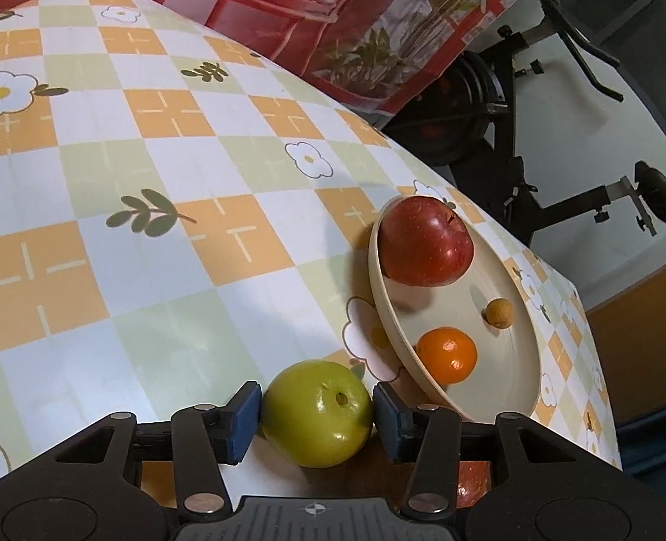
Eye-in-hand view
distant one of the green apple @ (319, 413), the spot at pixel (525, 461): green apple @ (319, 413)
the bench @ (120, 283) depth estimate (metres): 0.157
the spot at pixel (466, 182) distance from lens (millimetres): 1300
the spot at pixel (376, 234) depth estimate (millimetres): 243
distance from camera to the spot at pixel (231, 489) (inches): 5.4
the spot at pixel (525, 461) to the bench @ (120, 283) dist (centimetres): 17.0
